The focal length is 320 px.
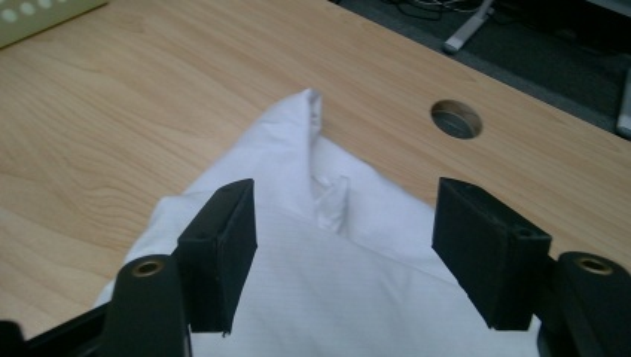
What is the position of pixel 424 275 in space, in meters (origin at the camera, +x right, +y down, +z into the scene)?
(0.072, 0.064, 0.212)

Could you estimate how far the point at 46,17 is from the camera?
29.5 centimetres

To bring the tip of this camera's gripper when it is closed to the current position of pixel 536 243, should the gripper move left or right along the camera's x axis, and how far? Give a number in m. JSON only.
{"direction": "right", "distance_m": 0.037}

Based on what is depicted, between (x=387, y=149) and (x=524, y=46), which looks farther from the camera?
(x=524, y=46)

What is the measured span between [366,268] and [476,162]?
14.0 cm

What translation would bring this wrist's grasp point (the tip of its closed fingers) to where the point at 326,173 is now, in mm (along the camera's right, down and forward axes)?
(0, -10, 136)

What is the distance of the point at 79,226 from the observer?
0.204 metres

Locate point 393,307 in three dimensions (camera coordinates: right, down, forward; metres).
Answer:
(0.048, 0.080, 0.199)

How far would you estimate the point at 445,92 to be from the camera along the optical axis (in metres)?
0.318

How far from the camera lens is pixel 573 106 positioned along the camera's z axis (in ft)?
4.608

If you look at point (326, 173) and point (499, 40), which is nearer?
point (326, 173)

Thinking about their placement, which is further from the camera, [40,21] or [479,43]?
[479,43]

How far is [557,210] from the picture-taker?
0.255 m

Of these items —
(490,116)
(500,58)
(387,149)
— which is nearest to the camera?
(387,149)

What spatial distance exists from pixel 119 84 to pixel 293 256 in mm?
212

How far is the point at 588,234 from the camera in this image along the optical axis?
0.246 metres

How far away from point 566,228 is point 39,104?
42.1cm

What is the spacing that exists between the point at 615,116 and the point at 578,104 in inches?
6.06

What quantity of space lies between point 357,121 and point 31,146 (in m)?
0.249

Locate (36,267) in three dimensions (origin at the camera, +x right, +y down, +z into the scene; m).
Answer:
(-0.163, 0.052, 0.188)

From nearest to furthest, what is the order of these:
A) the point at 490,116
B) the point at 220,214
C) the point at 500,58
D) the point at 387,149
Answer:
the point at 220,214 → the point at 387,149 → the point at 490,116 → the point at 500,58

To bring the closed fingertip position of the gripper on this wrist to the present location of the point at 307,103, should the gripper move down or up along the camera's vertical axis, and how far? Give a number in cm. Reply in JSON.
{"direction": "up", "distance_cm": 6.0}

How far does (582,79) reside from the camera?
4.987 ft

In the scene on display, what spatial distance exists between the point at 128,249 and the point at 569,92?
1836 mm

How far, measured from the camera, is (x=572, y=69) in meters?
1.563

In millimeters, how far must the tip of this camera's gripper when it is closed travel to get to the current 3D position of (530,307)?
61

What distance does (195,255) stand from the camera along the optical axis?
67mm
